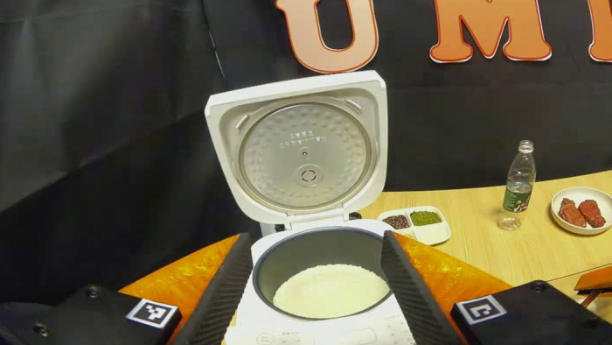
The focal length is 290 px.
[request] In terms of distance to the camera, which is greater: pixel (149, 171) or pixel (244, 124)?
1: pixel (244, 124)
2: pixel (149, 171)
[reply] 2
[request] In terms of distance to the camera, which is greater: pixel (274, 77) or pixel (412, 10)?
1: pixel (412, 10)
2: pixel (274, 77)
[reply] 2
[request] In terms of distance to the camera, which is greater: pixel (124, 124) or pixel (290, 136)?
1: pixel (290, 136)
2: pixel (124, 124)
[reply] 2
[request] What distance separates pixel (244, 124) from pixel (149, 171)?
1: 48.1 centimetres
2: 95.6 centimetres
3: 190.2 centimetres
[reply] 1
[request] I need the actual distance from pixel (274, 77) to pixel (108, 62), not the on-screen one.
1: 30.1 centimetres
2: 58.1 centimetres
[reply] 2
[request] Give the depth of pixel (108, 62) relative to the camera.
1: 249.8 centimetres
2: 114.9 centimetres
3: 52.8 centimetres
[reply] 3
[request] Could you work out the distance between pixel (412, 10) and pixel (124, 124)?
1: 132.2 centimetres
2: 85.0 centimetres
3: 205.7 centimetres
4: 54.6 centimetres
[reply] 2
